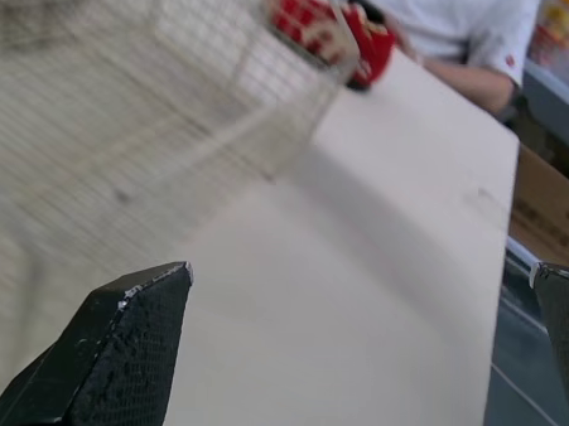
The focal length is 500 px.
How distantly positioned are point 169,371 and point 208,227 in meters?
0.232

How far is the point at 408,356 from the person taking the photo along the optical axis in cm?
31.6

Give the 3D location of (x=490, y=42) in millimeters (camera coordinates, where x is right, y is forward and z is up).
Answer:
(438, 1051, 363)

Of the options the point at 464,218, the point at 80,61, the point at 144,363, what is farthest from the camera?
the point at 464,218

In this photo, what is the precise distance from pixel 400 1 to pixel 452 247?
2.435ft

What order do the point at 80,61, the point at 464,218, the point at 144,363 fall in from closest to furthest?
the point at 144,363, the point at 80,61, the point at 464,218

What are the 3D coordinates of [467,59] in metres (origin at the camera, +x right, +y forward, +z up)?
(0.408, 1.103, 0.341)

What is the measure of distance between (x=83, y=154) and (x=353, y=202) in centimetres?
20.7

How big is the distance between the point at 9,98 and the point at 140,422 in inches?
11.95

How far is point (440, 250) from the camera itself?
0.425 m

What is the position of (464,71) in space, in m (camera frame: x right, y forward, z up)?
(0.380, 1.040, 0.298)

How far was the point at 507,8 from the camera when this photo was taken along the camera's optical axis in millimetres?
1039

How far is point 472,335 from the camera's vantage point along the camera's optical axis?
0.361 m

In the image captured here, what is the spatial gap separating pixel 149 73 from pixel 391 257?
23.7 centimetres

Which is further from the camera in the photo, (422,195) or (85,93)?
(422,195)

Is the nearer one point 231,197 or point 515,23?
point 231,197

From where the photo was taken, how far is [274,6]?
1.803 feet

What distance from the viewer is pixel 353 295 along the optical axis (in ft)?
1.096

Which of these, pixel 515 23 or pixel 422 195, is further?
pixel 515 23

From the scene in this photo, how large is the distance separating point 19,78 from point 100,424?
0.330 metres

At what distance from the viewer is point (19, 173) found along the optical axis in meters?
0.283

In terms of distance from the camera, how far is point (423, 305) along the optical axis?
1.180 feet

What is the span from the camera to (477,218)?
0.500 meters
